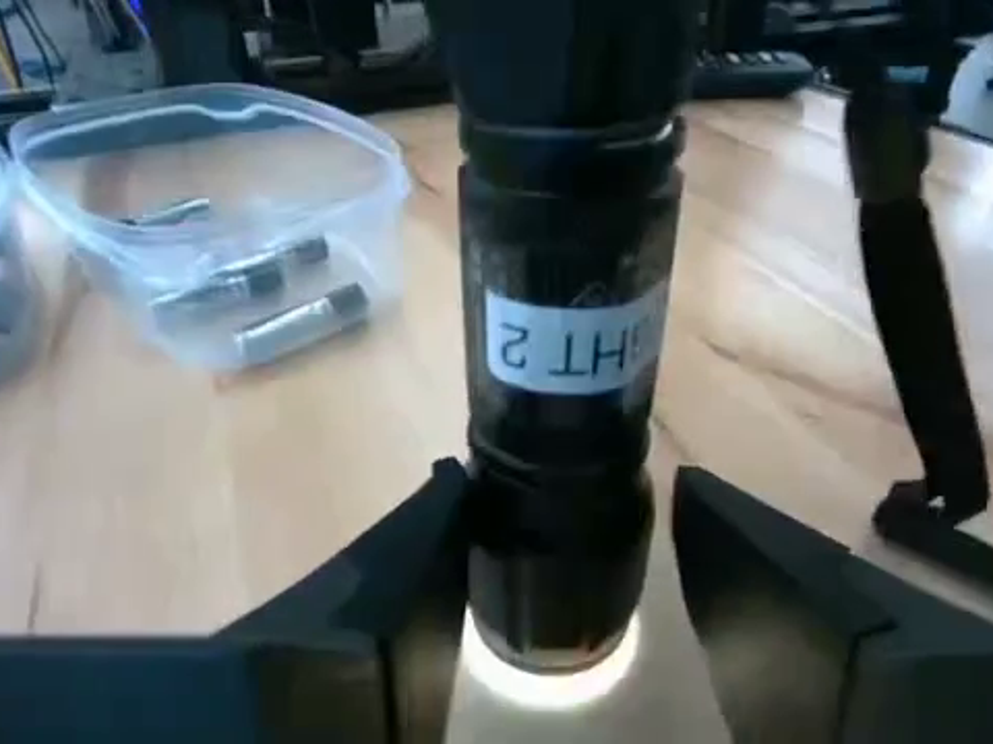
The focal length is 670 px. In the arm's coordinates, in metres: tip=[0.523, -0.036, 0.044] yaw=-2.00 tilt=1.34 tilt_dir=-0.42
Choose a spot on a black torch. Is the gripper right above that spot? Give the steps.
Black torch: at (569, 69)
Where the gripper would land: (572, 625)
Gap right in the picture ≈ -0.001 m
Gap up in the picture ≈ -0.014 m, ignoring height (the point only appears above the landing spot because of the viewpoint)
Picture right, in the arm's axes = (cos(yaw), sin(yaw)) = (cos(-2.00), sin(-2.00)) = (-0.416, -0.909)
Picture up, in the arm's axes = (-sin(yaw), cos(yaw)) = (0.909, -0.416)
Move = gap right × picture right + gap up × picture up = -0.001 × (-0.416, -0.909) + (-0.014) × (0.909, -0.416) = (-0.012, 0.007) m
New position = tip + move = (0.523, -0.036) + (-0.012, 0.007) = (0.511, -0.029) m
Length of the move = √((-0.012)² + 0.007²) = 0.014 m
Lined up (within 0.02 m)? 0.014 < 0.02, so yes
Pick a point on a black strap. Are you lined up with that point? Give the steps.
Black strap: at (927, 505)
Where the gripper would land: (572, 625)
Gap right in the picture ≈ 0.076 m
Gap up in the picture ≈ 0.021 m
Picture right, in the arm's axes = (cos(yaw), sin(yaw)) = (cos(-2.00), sin(-2.00)) = (-0.416, -0.909)
Picture up, in the arm's axes = (-sin(yaw), cos(yaw)) = (0.909, -0.416)
Move = gap right × picture right + gap up × picture up = 0.076 × (-0.416, -0.909) + 0.021 × (0.909, -0.416) = (-0.013, -0.078) m
New position = tip + move = (0.523, -0.036) + (-0.013, -0.078) = (0.510, -0.114) m
Length of the move = √((-0.013)² + (-0.078)²) = 0.079 m
Lined up (within 0.02 m)? 0.079 ≥ 0.02, so no
